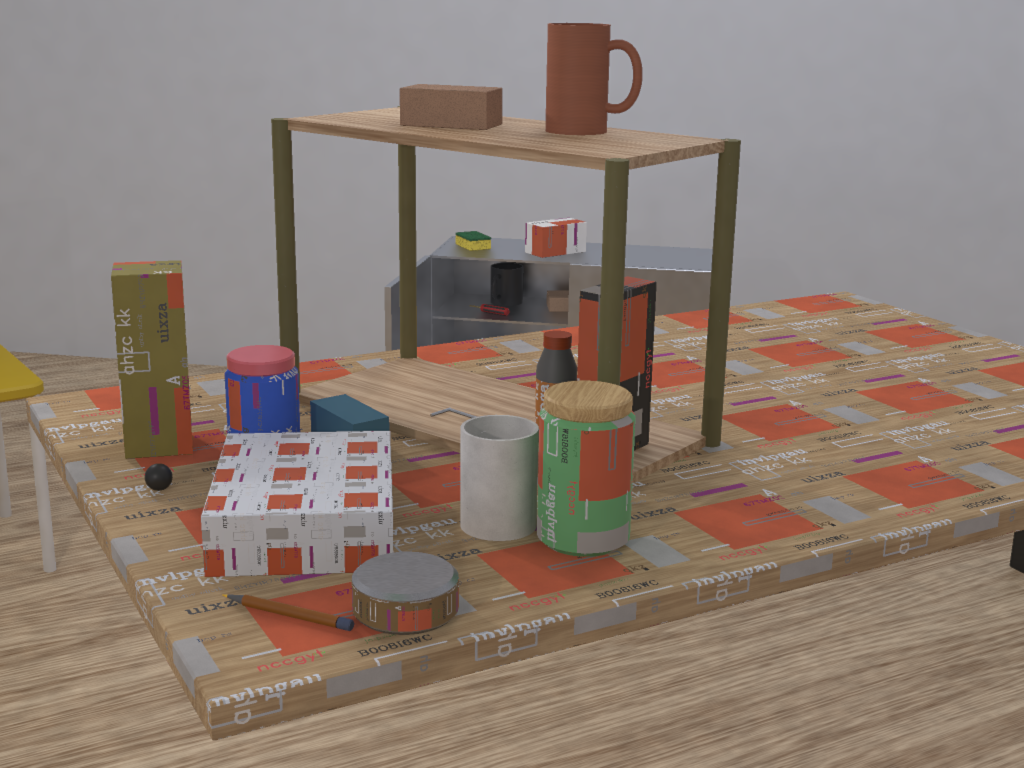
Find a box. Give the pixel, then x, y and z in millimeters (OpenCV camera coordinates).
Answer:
(298, 504), at (-182, 103, 1121)

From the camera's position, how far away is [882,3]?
12.876 feet

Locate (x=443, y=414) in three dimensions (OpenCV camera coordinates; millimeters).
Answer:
(-78, 35, 1490)

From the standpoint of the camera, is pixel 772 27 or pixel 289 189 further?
pixel 772 27

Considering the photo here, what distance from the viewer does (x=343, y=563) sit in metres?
1.12

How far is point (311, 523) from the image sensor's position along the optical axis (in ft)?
3.63

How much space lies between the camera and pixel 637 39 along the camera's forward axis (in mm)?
4080

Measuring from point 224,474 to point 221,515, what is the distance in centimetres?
9.4

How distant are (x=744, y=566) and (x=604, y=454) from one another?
15.9 centimetres

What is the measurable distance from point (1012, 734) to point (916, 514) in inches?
56.62

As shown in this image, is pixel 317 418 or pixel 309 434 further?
pixel 317 418

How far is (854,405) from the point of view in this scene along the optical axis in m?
1.58

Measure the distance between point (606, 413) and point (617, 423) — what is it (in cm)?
1.6

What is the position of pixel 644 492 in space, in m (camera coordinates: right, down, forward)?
(0.131, 0.108, 1.307)

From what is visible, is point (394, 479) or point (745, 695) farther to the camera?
point (745, 695)

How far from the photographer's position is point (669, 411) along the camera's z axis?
1547 mm

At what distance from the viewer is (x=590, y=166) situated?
1213mm

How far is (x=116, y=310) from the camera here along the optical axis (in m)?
1.32
